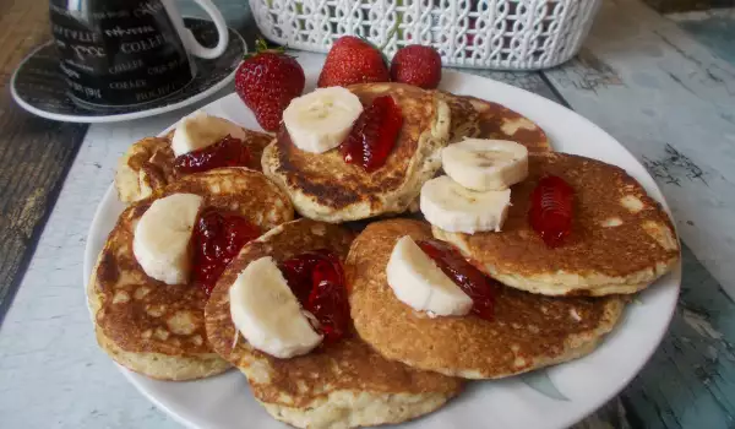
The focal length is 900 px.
Operator: How far does the sliced banana at (270, 311) extend at its longest in centimeters? Number only.
Robot: 3.5
Operator: What's the minimum gripper opening that fits around the whole strawberry at (268, 83) in centimeters? Number only.
Robot: 3.2
Operator: Which is further into the scene, the whole strawberry at (268, 83) or the sliced banana at (270, 311)?
Robot: whole strawberry
Operator: What is the distance between the camera and the pancake at (468, 335) in centimeters? Number only.
Robot: 31.6
